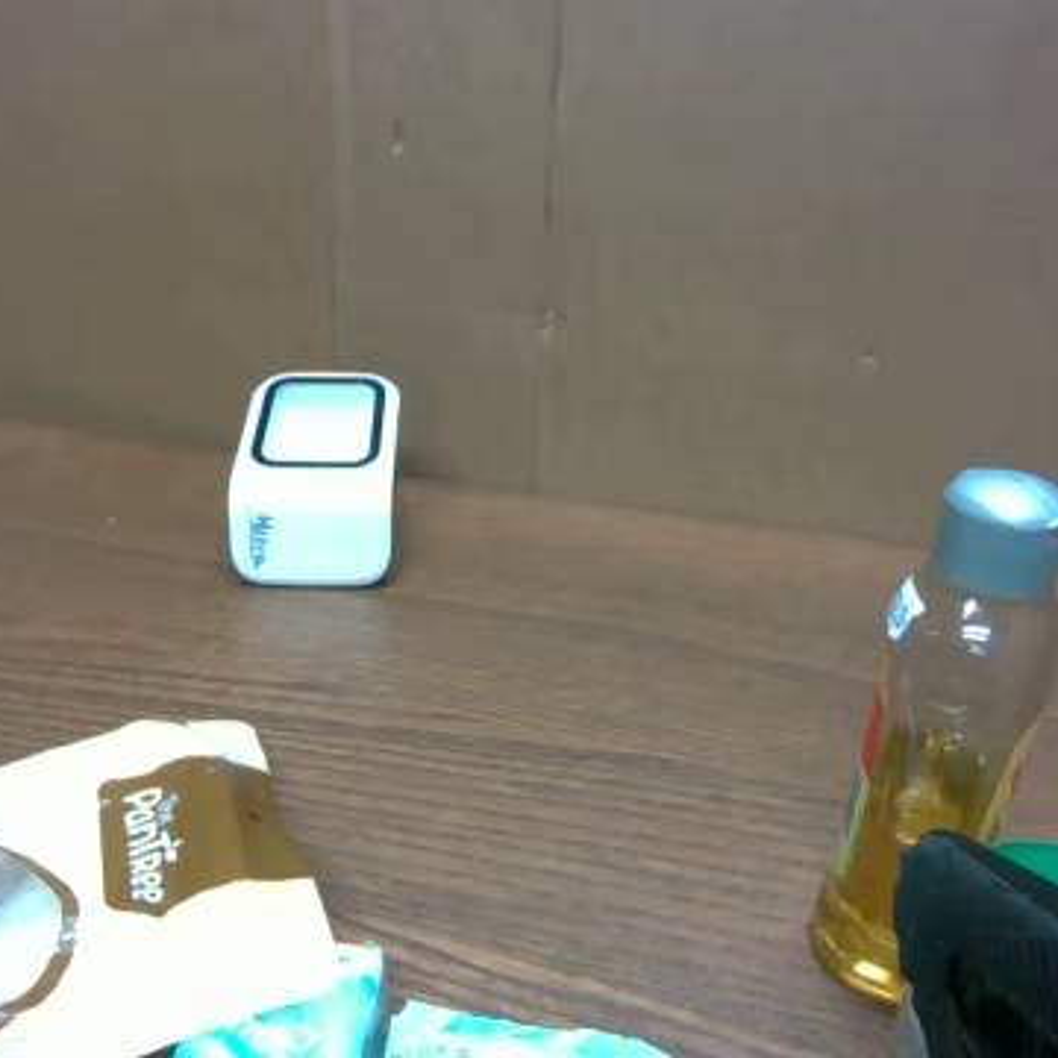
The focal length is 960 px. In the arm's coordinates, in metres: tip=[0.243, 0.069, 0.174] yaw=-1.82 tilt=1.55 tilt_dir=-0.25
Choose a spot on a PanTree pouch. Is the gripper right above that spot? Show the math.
PanTree pouch: pixel (133, 915)
Spot straight below the gripper: below the image
Error right in the image ~ -0.092 m
Error up in the image ~ 0.138 m
Image right, in the arm's axes = (cos(yaw), sin(yaw)) = (cos(-1.82), sin(-1.82)) = (-0.247, -0.969)
Image up, in the arm's axes = (-sin(yaw), cos(yaw)) = (0.969, -0.247)
Move = error right * image right + error up * image up = -0.092 * (-0.247, -0.969) + 0.138 * (0.969, -0.247) = (0.156, 0.055) m
Goal = tip + move = (0.243, 0.069) + (0.156, 0.055) = (0.399, 0.124) m
Distance to move = sqrt(0.156**2 + 0.055**2) = 0.165 m
Lined up (within 0.02 m)? 0.165 >= 0.02, so no
